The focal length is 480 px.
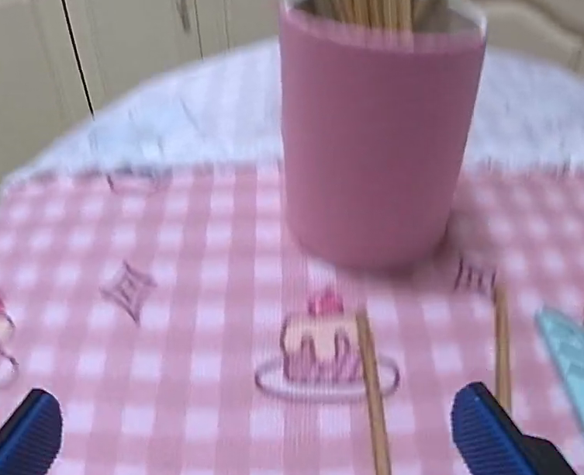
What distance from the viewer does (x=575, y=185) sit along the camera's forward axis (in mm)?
263

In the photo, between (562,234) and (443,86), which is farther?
(562,234)

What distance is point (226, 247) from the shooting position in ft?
0.74

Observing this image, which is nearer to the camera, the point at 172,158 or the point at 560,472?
the point at 560,472

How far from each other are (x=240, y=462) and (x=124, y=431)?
0.148 ft

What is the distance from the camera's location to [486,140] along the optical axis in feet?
0.95

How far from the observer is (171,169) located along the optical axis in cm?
27.0

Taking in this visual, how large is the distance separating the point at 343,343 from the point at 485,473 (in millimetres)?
100

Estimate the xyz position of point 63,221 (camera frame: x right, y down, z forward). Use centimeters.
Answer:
(-12.5, -1.0, 24.0)

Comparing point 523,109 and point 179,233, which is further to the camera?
point 523,109

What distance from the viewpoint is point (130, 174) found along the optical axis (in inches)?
10.53

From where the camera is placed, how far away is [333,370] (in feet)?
0.59

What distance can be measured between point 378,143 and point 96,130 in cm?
21.8

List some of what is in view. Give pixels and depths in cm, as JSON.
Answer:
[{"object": "pink checked tablecloth", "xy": [174, 398], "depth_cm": 17.0}, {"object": "pink cup", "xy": [379, 132], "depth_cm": 16.3}]

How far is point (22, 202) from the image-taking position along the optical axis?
252 millimetres

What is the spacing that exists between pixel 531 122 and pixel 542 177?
0.06 meters

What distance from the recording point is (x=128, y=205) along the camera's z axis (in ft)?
0.81

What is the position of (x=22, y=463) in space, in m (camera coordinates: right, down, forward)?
(-0.056, 0.048, 0.081)
